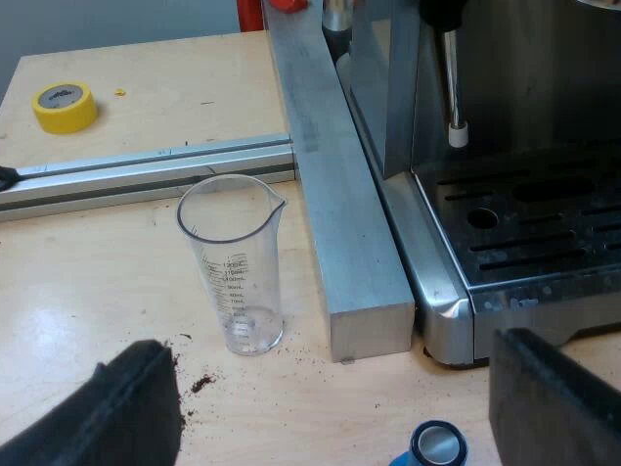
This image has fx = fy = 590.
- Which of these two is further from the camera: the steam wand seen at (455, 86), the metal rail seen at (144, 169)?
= metal rail
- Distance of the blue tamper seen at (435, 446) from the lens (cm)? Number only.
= 30.7
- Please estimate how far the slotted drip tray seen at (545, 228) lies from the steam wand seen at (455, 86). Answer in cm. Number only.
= 10.6
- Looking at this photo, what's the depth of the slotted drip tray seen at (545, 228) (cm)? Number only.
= 37.4
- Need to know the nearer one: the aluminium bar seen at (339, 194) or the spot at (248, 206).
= spot at (248, 206)
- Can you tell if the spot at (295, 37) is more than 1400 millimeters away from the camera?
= No.
